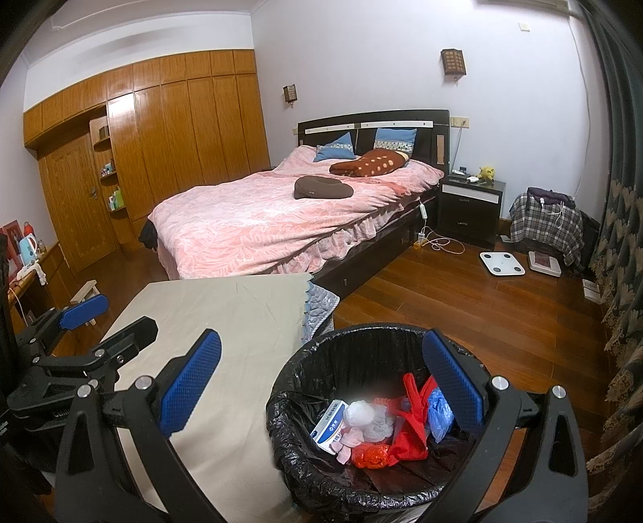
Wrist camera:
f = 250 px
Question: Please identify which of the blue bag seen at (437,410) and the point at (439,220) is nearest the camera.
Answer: The blue bag seen at (437,410)

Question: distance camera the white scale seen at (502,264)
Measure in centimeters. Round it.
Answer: 134 cm

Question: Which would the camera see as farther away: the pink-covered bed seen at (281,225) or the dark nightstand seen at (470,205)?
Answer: The dark nightstand

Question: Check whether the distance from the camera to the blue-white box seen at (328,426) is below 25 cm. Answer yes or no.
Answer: No

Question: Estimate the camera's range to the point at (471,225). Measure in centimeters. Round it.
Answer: 158 cm

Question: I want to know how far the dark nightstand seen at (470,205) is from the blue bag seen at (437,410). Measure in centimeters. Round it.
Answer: 163 cm

